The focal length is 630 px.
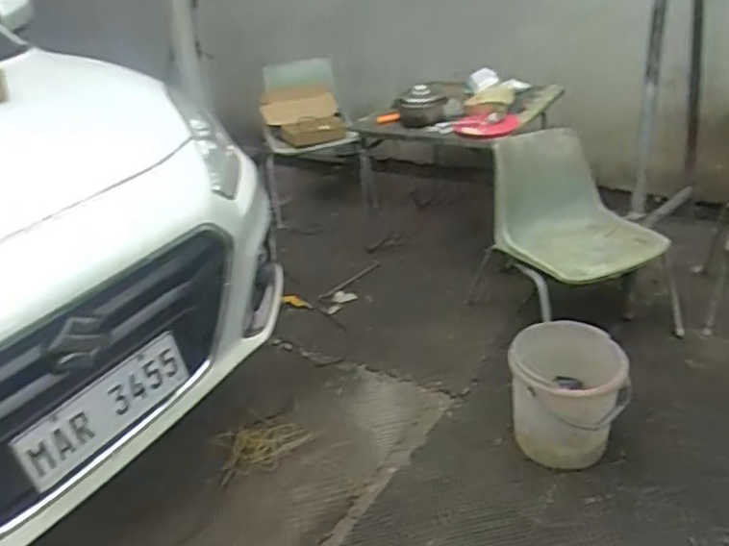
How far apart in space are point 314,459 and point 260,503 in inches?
7.84

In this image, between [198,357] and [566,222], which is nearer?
[198,357]

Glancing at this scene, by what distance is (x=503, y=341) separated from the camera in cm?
213.0

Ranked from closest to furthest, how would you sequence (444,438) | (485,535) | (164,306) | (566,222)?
(164,306), (485,535), (444,438), (566,222)

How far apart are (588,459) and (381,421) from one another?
0.609m

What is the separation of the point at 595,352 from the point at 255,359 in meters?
1.097

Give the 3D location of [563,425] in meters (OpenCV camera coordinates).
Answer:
(0.514, 0.394, 1.637)

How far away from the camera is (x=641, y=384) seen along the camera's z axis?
194.0 cm

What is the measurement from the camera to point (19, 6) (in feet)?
6.596

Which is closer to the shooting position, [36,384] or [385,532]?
[36,384]

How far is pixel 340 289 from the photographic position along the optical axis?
2.590 m

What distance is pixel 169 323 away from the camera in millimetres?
1415

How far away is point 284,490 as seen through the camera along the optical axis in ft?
5.790

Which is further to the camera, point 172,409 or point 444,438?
point 444,438

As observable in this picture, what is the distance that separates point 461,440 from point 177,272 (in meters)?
0.961

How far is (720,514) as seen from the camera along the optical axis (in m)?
1.552

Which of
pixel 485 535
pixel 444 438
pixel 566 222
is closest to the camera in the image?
pixel 485 535

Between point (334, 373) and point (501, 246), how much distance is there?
27.86 inches

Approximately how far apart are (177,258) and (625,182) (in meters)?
2.051

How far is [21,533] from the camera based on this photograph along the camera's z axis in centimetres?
119.3

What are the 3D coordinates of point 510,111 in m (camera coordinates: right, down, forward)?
(0.553, -0.611, 2.399)

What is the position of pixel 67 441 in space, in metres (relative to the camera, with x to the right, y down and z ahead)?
(-0.587, 0.334, 1.251)

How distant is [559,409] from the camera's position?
1.617m
